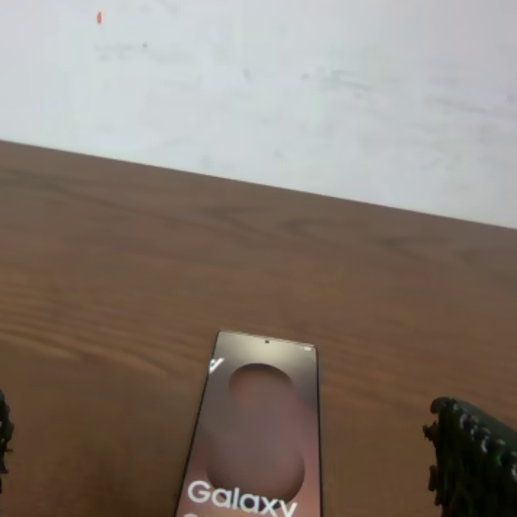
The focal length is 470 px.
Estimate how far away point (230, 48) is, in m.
0.527
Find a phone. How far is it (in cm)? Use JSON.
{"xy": [252, 471], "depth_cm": 26.4}
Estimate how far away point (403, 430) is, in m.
0.310
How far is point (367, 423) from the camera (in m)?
0.310
